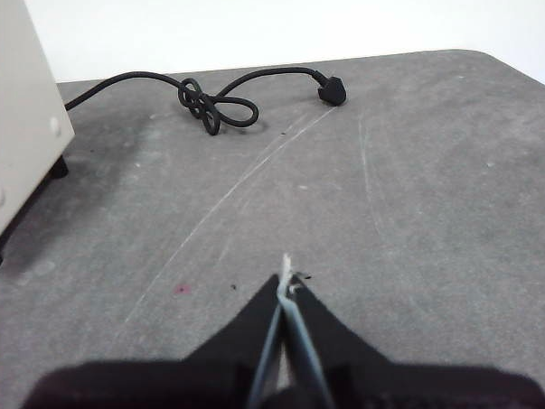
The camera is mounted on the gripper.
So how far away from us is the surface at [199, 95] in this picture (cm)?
about 51.6 centimetres
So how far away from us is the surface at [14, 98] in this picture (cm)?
about 34.5 centimetres
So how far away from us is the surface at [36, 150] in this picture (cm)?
about 37.3 centimetres
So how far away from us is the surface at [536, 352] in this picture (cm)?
about 22.8 centimetres
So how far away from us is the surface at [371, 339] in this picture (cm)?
about 24.3 centimetres
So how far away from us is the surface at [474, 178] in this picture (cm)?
about 37.7 centimetres
